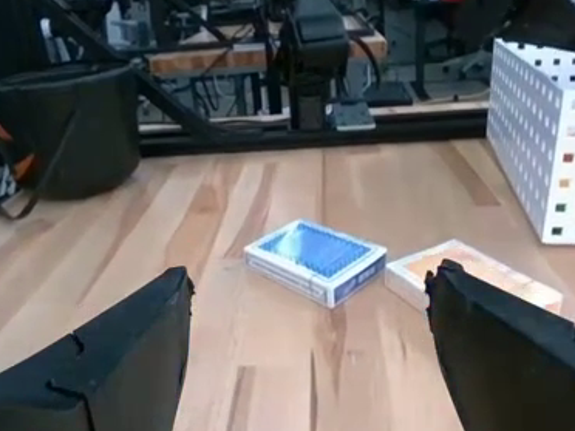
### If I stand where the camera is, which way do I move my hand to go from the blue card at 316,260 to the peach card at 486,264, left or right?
right

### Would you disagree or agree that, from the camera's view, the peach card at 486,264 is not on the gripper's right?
disagree

